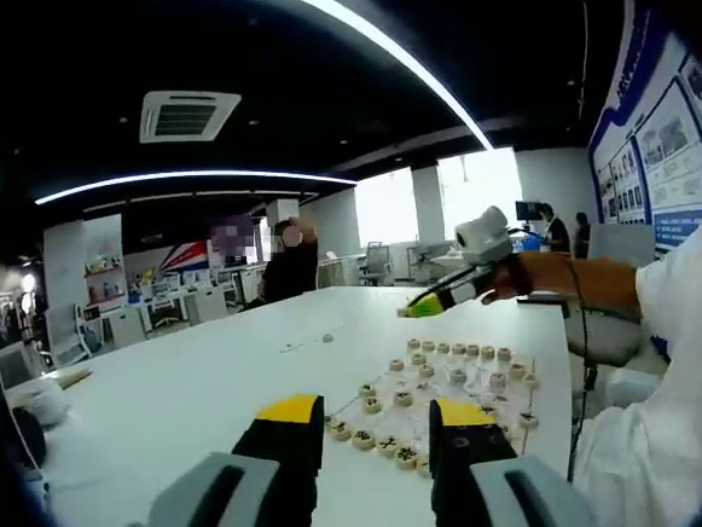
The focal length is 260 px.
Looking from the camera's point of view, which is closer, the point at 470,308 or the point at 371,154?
the point at 470,308

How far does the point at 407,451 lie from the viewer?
0.21m

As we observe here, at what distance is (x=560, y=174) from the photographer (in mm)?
3192

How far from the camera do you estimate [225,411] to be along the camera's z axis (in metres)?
0.33

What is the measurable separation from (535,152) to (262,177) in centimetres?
542.7

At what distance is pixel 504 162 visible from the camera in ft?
12.64

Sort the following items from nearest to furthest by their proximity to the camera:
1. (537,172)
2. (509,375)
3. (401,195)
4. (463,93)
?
1. (509,375)
2. (463,93)
3. (537,172)
4. (401,195)

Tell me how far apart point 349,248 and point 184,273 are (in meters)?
3.95

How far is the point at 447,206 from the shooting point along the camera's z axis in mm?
4679

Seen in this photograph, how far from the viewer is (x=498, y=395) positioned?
276 millimetres

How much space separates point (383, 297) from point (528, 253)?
72.0 centimetres

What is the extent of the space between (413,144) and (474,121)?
4.606ft

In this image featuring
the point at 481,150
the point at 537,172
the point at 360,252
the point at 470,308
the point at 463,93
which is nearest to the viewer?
the point at 470,308

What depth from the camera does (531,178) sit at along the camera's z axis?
3.58 metres

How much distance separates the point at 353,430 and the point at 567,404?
0.29m

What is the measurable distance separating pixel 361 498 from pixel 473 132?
413.4 centimetres

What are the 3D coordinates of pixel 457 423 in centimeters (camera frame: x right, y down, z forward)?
(4.0, 6.1, 7.7)

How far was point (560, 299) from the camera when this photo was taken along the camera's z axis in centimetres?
59.2

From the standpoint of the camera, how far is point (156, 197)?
391.3 cm

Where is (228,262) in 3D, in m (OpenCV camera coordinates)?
(-1.701, -0.034, 3.280)

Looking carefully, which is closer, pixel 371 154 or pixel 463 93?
pixel 463 93

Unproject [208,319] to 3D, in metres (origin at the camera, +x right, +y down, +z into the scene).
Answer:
(-1.780, 0.655, 2.764)

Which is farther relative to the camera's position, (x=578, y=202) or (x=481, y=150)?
(x=481, y=150)
